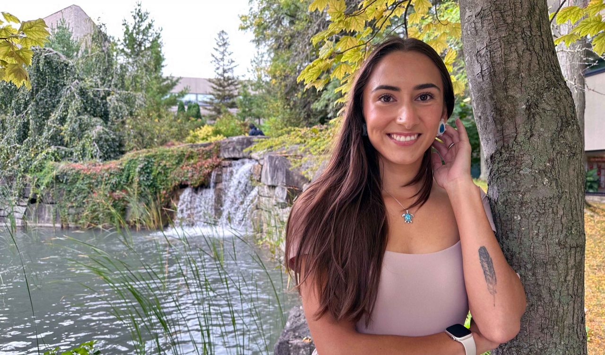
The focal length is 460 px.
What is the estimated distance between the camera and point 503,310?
3.76ft

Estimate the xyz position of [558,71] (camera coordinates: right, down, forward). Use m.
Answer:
(0.70, -0.29, 1.25)

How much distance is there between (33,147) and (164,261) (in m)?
6.14

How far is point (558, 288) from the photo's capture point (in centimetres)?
121

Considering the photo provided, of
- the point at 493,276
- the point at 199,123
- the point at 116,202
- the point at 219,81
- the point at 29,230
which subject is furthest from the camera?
the point at 219,81

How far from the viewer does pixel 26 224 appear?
684 cm

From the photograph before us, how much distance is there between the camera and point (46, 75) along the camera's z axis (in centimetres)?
1019

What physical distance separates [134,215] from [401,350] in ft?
21.4

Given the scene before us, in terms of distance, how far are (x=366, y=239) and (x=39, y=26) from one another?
5.19 feet

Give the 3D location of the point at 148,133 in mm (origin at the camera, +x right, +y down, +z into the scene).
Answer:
(-4127, -1182, 12242)

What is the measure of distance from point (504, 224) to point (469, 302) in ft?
0.78

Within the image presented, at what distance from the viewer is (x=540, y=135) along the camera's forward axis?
1203 mm

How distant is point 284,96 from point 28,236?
742cm

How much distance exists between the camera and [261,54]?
1223 cm

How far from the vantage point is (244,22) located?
11586 mm

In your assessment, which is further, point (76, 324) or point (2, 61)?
point (76, 324)

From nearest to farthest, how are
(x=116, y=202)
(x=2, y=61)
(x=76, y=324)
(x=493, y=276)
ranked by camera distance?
(x=493, y=276) → (x=2, y=61) → (x=76, y=324) → (x=116, y=202)

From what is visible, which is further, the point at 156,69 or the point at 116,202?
the point at 156,69

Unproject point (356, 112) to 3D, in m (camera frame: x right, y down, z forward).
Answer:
(0.16, -0.19, 1.37)

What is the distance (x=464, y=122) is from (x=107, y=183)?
8254mm

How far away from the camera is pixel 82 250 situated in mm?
6480

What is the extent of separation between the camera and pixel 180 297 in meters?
4.51

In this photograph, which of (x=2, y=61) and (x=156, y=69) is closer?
(x=2, y=61)
